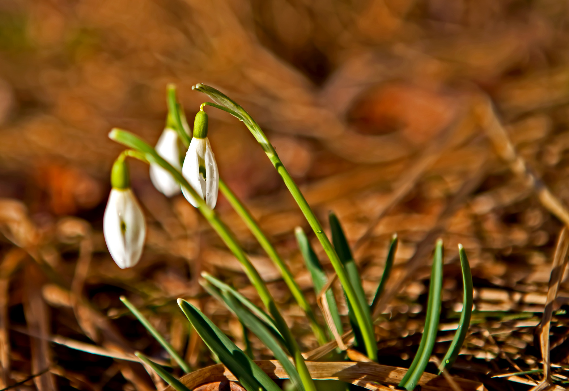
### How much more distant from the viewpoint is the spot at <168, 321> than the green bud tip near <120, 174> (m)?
0.064 m

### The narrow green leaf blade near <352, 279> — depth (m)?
0.155 m

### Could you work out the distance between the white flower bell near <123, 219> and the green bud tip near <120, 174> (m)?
0.012 m

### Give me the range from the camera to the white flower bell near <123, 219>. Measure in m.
0.142 m

